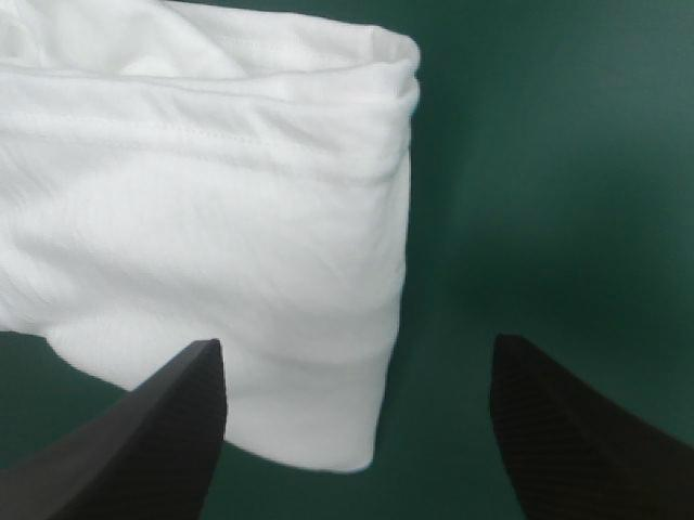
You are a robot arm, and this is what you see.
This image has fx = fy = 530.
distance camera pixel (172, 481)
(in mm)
approximately 92 millimetres
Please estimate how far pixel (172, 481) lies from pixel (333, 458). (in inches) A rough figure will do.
approximately 4 inches
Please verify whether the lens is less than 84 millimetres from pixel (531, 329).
nope
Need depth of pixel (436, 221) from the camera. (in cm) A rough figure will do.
approximately 17 centimetres
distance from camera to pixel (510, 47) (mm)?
approximately 161 millimetres
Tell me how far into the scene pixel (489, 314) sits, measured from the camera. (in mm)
approximately 169 millimetres
